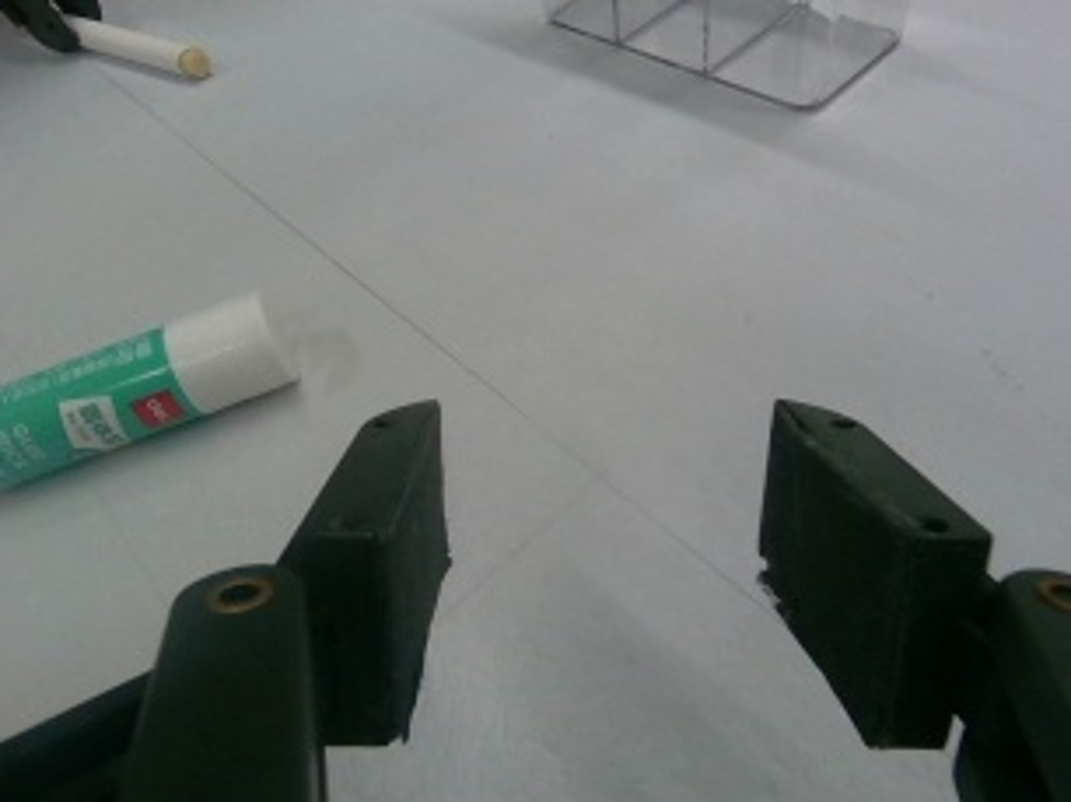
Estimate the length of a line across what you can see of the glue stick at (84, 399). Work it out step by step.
True size ≈ 2.3 cm
Endpoints: (71, 362), (103, 451)
Size in the image = √((103 - 71)² + (451 - 362)²) = 95 px
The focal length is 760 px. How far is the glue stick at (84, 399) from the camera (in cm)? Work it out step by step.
Depth = focal length · true size / size in the image = 760 · 2.3 / 95 = 18.4 cm
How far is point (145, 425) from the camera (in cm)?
19.2
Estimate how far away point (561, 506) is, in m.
0.174
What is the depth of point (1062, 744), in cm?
5.5
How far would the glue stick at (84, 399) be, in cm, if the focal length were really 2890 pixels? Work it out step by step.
Depth = focal length · true size / size in the image = 2890 · 2.3 / 95 = 70.0 cm
